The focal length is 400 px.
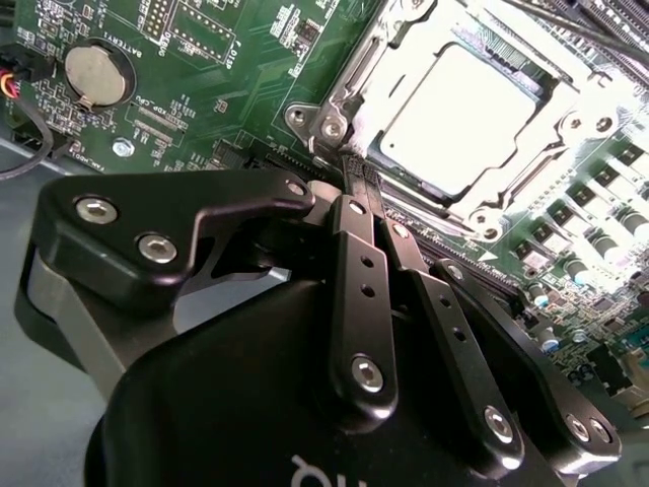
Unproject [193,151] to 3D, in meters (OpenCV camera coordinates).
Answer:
(-0.050, -0.035, 0.156)

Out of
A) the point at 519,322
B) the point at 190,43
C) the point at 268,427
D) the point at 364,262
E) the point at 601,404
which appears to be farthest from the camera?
the point at 601,404

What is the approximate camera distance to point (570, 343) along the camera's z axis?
0.208 meters

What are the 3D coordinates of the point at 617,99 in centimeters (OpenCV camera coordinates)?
(10.1, -4.9, 13.6)

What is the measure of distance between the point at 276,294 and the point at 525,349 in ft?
0.220

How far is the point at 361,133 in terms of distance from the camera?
0.141 meters

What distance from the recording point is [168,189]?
0.089 m

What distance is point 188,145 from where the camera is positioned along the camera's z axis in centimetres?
15.4

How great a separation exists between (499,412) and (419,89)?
0.326 ft

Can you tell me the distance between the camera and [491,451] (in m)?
0.067

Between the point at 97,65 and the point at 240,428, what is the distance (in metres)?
0.130

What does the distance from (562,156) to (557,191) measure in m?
0.017

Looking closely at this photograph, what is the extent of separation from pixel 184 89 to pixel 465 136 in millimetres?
101

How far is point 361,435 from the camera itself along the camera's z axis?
0.067 meters

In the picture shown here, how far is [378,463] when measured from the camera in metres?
0.065

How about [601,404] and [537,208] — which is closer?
[537,208]

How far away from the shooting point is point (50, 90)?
0.144m

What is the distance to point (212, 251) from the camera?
10.0 cm

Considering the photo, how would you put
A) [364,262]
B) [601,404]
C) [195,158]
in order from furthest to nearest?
1. [601,404]
2. [195,158]
3. [364,262]

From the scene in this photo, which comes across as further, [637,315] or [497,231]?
[637,315]

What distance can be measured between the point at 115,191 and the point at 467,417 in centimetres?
8.0

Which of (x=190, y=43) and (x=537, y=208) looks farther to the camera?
(x=537, y=208)

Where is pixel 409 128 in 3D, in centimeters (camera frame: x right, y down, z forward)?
(3.0, -3.9, 13.8)
